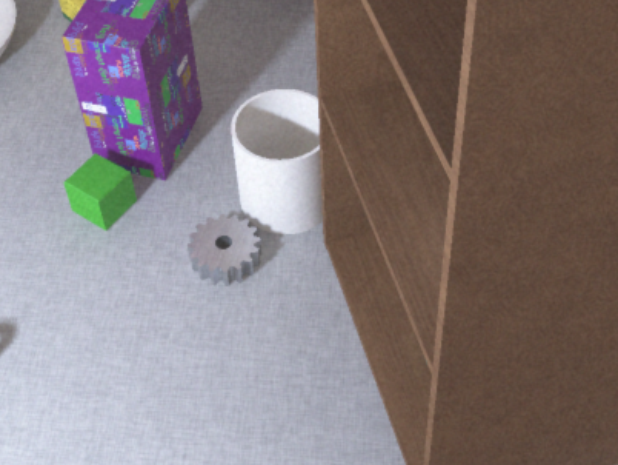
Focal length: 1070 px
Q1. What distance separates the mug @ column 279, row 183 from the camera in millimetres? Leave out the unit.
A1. 849

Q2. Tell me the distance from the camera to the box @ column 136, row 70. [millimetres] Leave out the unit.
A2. 837

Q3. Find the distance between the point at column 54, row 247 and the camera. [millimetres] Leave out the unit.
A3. 899

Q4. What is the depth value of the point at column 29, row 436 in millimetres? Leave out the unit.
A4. 791

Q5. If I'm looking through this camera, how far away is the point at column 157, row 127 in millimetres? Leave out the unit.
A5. 892

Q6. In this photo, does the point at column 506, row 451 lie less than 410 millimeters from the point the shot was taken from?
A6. No

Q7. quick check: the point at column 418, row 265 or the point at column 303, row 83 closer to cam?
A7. point at column 418, row 265

